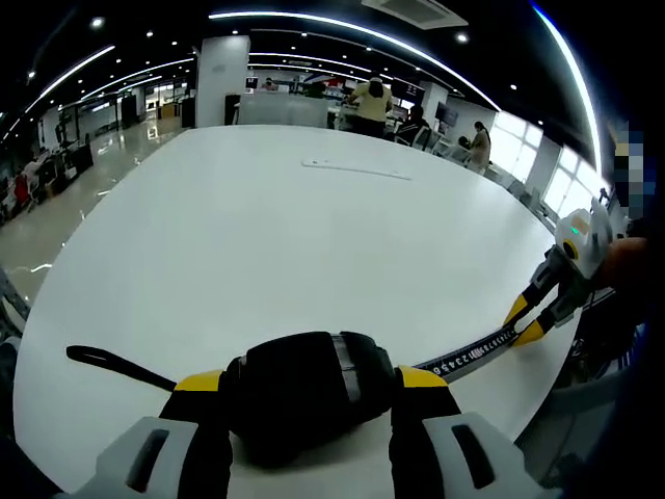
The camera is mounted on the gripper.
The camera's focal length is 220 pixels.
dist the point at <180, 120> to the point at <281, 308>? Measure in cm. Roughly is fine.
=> 653 cm
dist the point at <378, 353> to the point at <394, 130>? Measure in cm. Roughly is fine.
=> 361 cm
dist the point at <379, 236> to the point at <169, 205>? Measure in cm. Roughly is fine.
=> 32 cm
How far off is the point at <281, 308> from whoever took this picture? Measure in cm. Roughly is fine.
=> 19 cm
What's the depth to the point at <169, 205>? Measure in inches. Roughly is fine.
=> 11 in
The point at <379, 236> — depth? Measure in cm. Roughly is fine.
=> 30 cm
